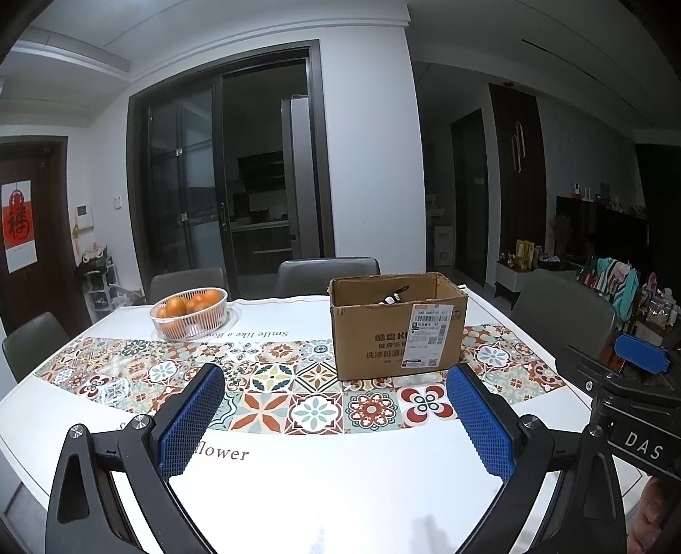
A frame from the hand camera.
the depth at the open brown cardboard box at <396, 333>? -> 433 mm
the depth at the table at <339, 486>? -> 257 mm
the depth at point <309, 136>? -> 1606 mm
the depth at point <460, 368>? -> 100 mm
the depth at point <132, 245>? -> 1652 mm
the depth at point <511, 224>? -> 2354 mm
